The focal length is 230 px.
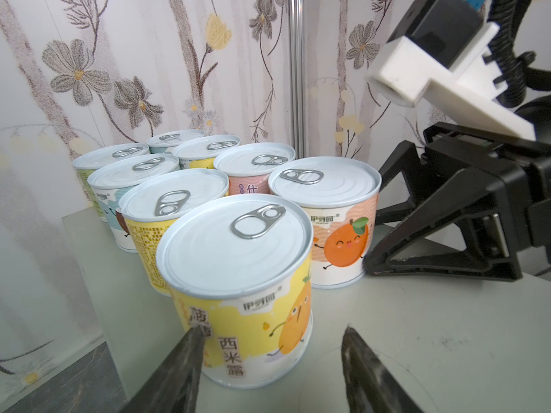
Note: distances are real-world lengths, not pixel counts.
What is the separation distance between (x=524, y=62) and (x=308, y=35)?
28.73 inches

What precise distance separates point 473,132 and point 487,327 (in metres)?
0.107

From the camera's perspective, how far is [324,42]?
0.701 meters

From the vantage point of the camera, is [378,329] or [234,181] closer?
[378,329]

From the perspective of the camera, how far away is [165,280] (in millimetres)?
93

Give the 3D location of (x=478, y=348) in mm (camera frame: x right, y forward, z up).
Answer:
(101, 117, -66)

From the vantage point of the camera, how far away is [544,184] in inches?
4.44

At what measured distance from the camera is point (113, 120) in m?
0.474

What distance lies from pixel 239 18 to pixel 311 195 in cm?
67.1

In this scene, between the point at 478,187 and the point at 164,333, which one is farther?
the point at 164,333

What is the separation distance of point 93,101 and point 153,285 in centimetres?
45.6

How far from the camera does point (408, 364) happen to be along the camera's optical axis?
0.114m

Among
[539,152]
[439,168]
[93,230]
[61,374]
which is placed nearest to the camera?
[539,152]

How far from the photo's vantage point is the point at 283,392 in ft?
0.360

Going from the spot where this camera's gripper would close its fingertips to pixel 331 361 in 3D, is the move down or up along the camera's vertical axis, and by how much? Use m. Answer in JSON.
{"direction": "down", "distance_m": 0.024}

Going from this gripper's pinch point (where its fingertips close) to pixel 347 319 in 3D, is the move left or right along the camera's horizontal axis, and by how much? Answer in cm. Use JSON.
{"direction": "right", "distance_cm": 4.5}

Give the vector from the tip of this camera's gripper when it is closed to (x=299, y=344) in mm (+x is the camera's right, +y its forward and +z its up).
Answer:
(14, 21, -14)

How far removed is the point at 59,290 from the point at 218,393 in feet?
1.863

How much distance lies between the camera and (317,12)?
2.246 ft

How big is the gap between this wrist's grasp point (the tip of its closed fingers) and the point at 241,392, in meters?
0.040

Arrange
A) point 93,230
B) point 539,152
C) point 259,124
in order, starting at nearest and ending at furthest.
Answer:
point 539,152
point 93,230
point 259,124

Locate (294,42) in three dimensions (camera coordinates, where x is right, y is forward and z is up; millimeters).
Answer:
(61, 744, 497)

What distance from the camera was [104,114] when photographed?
461mm

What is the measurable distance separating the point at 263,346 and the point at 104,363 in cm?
58.1

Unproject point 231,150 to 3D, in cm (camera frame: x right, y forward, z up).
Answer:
(-4.4, 22.7, 5.2)

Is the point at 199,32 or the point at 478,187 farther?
the point at 199,32

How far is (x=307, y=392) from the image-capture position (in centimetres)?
10.9
